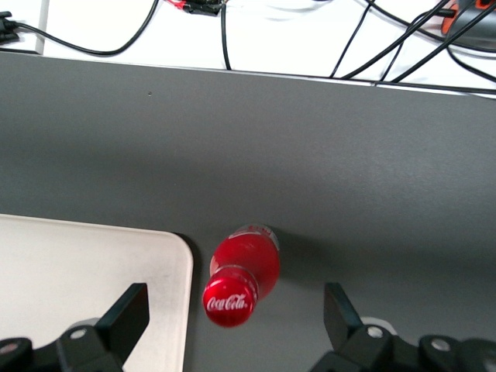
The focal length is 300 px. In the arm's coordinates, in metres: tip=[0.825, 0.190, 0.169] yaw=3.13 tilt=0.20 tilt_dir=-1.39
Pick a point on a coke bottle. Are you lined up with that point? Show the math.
Coke bottle: at (241, 275)
Going straight down, the gripper lands at: (235, 283)
Error right in the image ≈ 0.003 m
Error up in the image ≈ 0.003 m
Image right, in the arm's axes = (cos(yaw), sin(yaw)) = (cos(3.13), sin(3.13)) = (-1.000, 0.012)
Image up, in the arm's axes = (-sin(yaw), cos(yaw)) = (-0.012, -1.000)
Move = error right × image right + error up × image up = 0.003 × (-1.000, 0.012) + 0.003 × (-0.012, -1.000) = (-0.003, -0.003) m
Goal = tip + move = (0.825, 0.190) + (-0.003, -0.003) = (0.822, 0.187) m
Length of the move = √((-0.003)² + (-0.003)²) = 0.004 m
Lined up (within 0.02 m)? 0.004 < 0.02, so yes
